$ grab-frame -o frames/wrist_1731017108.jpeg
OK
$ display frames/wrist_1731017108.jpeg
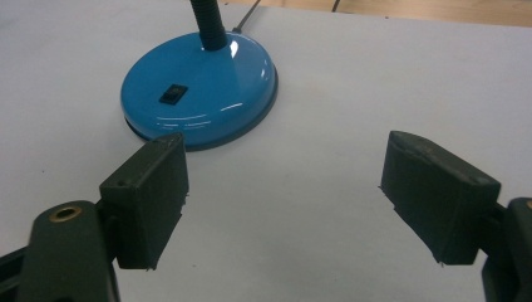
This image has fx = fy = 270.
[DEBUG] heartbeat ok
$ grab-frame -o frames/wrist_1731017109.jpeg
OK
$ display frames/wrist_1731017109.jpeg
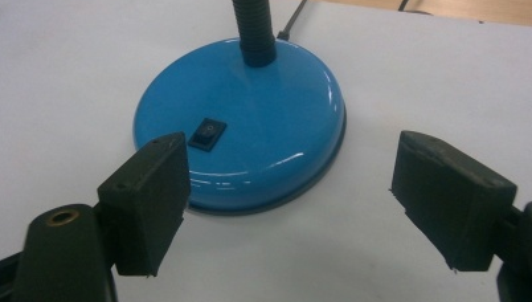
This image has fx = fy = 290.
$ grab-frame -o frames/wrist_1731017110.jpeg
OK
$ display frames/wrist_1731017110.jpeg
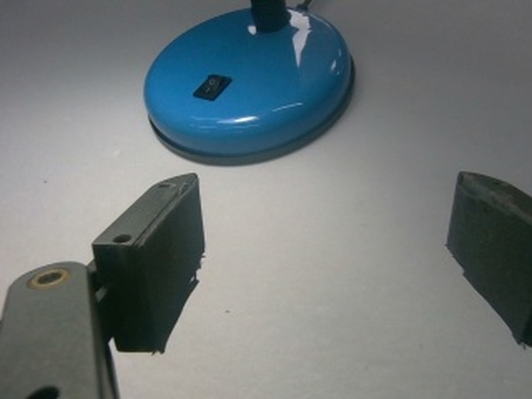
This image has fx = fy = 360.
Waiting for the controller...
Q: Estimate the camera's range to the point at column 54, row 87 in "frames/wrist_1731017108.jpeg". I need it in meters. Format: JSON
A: {"result_m": 0.285}
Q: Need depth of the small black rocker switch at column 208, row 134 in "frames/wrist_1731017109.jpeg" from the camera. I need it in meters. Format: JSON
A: {"result_m": 0.167}
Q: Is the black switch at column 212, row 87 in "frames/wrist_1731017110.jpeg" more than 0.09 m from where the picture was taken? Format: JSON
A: {"result": true}
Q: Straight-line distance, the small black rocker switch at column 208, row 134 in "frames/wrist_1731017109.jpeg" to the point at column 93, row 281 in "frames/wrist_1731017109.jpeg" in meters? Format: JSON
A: {"result_m": 0.121}
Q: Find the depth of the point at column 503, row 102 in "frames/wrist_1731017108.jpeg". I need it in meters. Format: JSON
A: {"result_m": 0.216}
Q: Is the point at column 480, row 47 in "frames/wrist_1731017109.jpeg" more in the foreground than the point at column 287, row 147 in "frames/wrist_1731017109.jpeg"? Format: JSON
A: {"result": false}
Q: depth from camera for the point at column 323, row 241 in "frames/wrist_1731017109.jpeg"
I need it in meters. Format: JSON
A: {"result_m": 0.150}
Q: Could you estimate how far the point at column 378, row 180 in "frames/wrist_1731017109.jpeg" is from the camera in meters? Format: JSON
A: {"result_m": 0.167}
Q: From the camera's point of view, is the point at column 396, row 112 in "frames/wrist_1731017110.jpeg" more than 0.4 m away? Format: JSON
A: {"result": false}
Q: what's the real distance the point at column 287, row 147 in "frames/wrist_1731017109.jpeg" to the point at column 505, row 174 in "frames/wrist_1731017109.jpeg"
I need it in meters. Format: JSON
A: {"result_m": 0.126}
